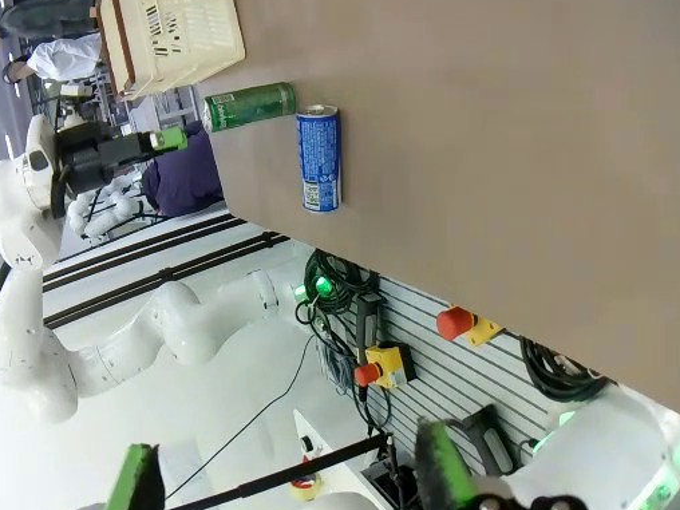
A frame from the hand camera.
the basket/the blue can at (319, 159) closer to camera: The blue can.
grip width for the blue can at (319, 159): 5.1cm.
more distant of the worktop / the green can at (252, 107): The green can.
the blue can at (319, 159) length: 14.0cm.
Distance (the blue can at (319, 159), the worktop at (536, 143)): 30.6cm.
